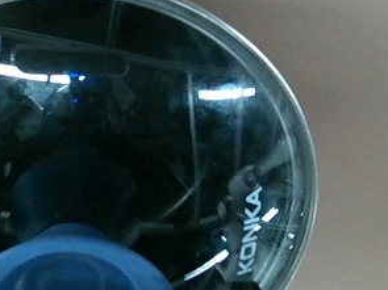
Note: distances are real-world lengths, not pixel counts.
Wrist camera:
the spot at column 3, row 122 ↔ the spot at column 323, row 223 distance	21 cm
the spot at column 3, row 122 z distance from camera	17 cm
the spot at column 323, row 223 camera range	31 cm
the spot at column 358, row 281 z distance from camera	34 cm
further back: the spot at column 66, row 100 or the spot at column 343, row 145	the spot at column 343, row 145
